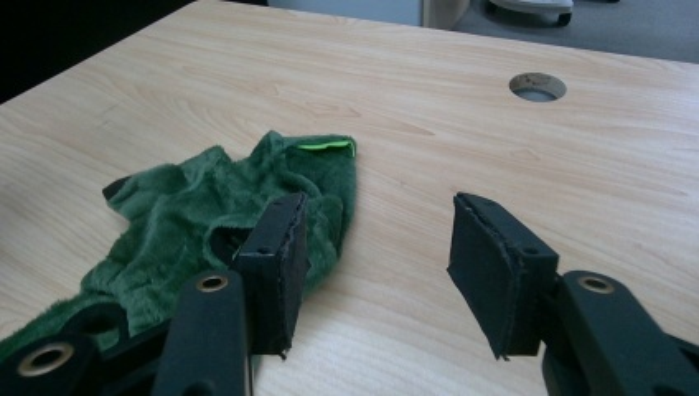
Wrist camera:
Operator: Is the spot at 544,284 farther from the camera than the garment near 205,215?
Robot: no
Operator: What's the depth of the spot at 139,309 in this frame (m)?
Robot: Close to 0.194 m.
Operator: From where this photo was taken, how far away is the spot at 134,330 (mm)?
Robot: Looks like 188 mm.
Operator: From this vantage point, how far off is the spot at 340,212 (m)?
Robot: Its depth is about 0.227 m.
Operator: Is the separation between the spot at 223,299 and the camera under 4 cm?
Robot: no
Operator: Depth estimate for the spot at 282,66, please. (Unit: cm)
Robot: It's 41.1 cm away.
